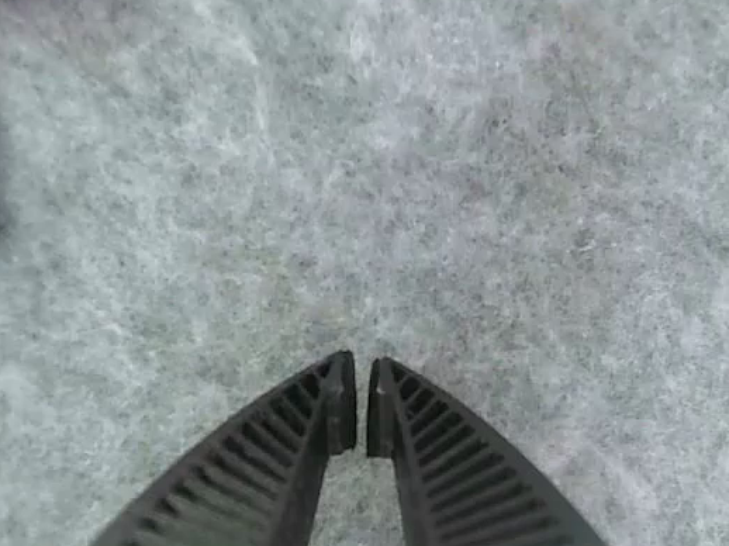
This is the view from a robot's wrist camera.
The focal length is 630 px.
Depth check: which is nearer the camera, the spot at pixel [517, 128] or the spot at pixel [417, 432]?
the spot at pixel [417, 432]

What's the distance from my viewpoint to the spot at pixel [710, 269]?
0.148 meters

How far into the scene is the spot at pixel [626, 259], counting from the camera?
0.144 meters

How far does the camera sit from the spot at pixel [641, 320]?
0.145 meters

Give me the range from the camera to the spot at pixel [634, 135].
0.145 meters

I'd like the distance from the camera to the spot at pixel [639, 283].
0.145 meters

